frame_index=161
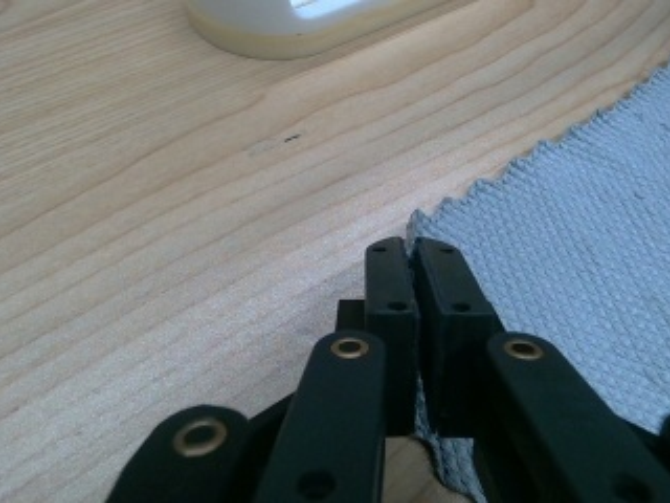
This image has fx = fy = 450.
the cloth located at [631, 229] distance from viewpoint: 12.5 cm.
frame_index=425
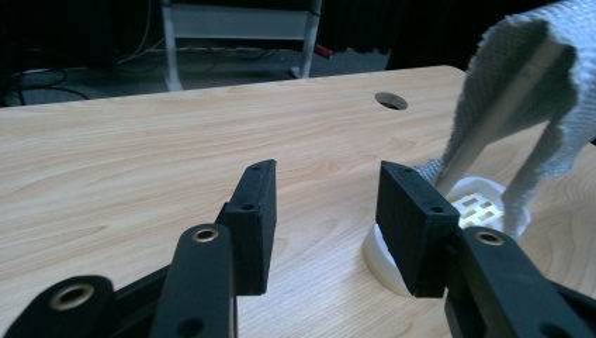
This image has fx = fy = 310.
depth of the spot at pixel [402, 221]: 8.5 cm.
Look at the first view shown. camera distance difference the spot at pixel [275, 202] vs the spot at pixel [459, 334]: 5.2 cm.
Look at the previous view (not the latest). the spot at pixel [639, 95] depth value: 15.7 cm.
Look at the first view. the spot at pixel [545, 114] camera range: 15.0 cm.
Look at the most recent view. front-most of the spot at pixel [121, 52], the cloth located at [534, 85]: The cloth located at [534, 85].
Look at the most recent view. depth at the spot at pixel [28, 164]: 24.4 cm.
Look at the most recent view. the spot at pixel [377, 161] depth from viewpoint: 32.9 cm.
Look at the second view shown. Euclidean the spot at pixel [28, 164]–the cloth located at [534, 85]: 33.8 cm.
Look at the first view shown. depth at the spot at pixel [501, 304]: 9.7 cm.
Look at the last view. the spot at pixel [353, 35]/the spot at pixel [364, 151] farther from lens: The spot at pixel [353, 35].
